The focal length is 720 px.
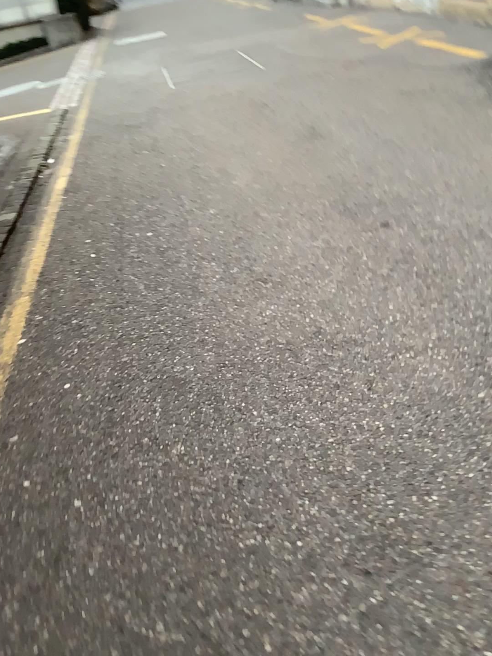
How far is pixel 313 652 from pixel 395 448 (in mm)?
692

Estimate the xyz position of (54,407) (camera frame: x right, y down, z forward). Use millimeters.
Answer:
(-695, 286, 2637)

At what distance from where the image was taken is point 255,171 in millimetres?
4751

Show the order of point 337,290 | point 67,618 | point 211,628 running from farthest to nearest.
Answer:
1. point 337,290
2. point 67,618
3. point 211,628

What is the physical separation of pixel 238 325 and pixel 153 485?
0.96m

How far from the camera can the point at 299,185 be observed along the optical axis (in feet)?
14.3

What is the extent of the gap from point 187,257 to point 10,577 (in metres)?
2.08

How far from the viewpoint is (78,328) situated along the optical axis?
320 centimetres

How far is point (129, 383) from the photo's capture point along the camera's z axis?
2681mm

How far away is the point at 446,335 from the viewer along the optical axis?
255cm

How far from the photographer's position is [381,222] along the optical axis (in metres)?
3.61

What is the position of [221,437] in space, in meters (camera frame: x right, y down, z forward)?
(-0.08, 0.34, 2.28)

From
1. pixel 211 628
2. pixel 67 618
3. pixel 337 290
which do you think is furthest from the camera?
pixel 337 290

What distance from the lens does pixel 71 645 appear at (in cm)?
168

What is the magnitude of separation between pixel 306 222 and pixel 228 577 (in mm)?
2383

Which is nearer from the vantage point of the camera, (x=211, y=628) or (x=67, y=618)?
(x=211, y=628)

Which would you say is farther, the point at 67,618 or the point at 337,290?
the point at 337,290

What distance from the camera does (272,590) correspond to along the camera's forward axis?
1.70 metres

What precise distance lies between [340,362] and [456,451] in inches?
24.6

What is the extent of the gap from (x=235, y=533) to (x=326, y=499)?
26 centimetres

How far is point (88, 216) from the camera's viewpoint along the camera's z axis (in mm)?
4655

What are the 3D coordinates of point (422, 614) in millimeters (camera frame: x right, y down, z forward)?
(380, 617, 1557)
